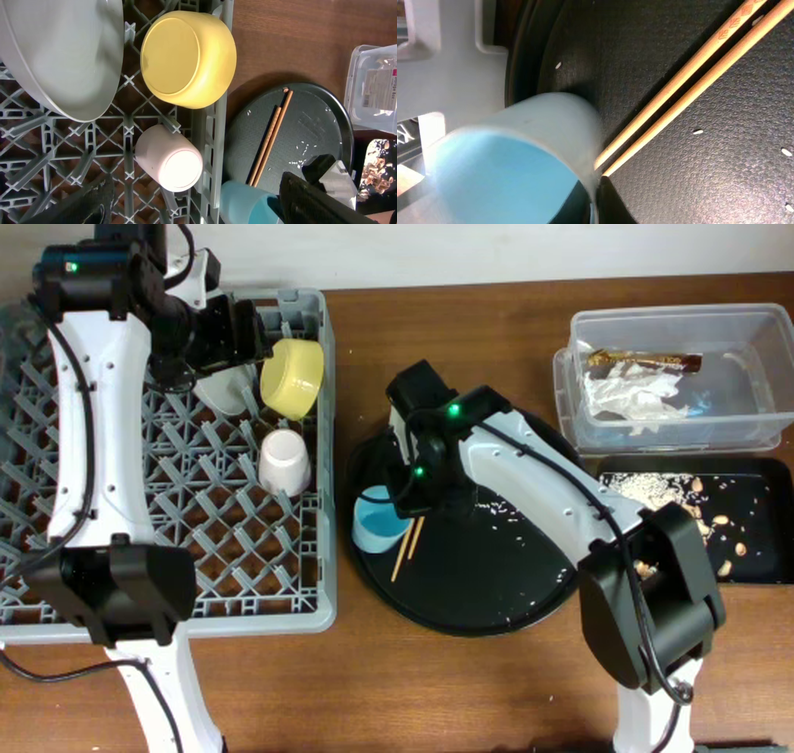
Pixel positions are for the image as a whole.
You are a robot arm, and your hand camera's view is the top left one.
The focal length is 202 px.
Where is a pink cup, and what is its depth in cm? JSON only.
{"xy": [169, 168], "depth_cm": 22.3}
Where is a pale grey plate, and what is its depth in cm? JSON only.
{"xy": [55, 56], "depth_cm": 16.0}
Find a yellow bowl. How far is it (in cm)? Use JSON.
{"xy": [185, 59], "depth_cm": 20.6}
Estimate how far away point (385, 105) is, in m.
0.390
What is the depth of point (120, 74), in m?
0.263
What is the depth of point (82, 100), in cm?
19.4
